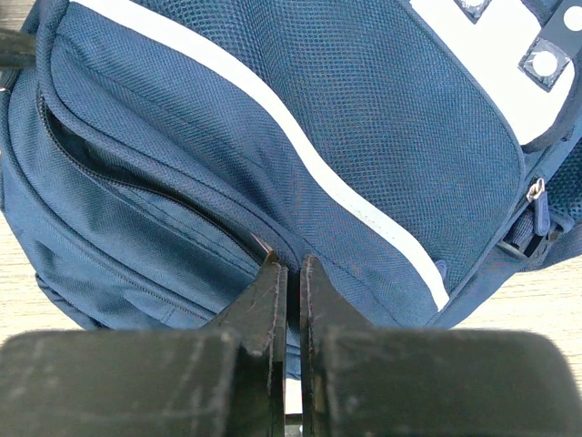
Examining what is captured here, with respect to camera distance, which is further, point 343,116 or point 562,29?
point 562,29

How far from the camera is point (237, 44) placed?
14.5 cm

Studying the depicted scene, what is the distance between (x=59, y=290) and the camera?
235 mm

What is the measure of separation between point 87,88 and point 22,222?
0.387 ft

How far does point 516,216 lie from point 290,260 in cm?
18.1

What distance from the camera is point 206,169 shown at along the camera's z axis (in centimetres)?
13.2

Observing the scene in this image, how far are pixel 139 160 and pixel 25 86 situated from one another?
0.10 m

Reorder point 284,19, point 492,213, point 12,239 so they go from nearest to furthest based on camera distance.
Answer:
point 284,19, point 492,213, point 12,239

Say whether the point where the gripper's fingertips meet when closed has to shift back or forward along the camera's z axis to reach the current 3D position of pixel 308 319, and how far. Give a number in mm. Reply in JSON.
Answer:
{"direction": "back", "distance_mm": 63}

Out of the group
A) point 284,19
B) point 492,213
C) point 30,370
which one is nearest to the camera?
point 30,370

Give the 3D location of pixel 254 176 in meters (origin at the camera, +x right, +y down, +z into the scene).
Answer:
(-0.014, -0.016, 0.150)

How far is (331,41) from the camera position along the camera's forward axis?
16.9 cm

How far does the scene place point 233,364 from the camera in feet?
0.12

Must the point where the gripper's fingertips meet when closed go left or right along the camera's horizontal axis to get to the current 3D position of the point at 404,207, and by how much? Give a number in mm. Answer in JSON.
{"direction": "right", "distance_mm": 55}

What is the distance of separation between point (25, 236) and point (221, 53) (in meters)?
0.16

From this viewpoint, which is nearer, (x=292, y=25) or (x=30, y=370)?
(x=30, y=370)

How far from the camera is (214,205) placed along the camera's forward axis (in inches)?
5.09

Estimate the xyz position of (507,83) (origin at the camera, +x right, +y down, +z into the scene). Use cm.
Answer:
(12.2, -7.6, 21.6)

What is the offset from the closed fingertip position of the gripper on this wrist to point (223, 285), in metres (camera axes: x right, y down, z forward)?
(-0.038, 0.019, 0.064)

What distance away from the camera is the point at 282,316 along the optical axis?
9.1cm

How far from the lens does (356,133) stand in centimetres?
17.8

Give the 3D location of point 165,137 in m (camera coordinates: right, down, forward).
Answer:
(-0.042, -0.027, 0.133)

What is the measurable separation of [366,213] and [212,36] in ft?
0.31

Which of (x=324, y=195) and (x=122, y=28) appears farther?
(x=324, y=195)

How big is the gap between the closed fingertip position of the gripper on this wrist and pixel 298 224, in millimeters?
23

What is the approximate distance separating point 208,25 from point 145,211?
0.317 ft

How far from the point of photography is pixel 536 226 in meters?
0.25
